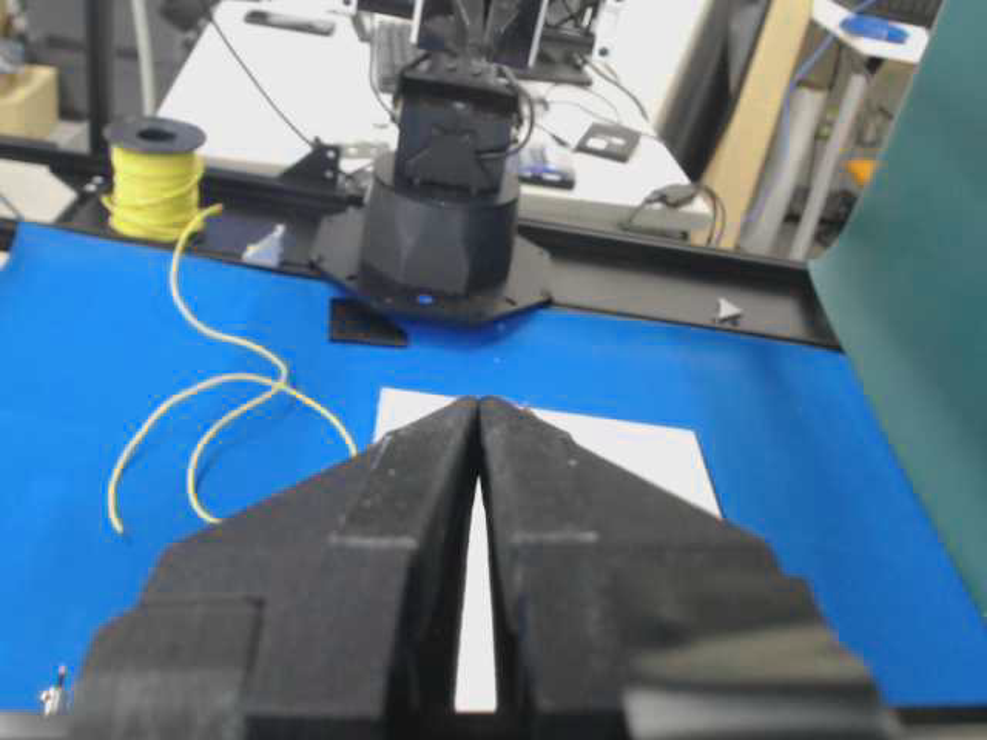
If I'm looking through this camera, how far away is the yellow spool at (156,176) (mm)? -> ~752 mm.
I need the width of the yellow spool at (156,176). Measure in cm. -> ~6.4 cm.
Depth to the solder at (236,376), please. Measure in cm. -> ~62.5 cm.
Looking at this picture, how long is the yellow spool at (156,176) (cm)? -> ~9.6 cm.
